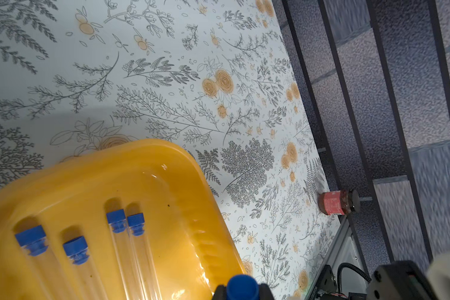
### I need the width of the small jar. Give it in cm.
5.5 cm

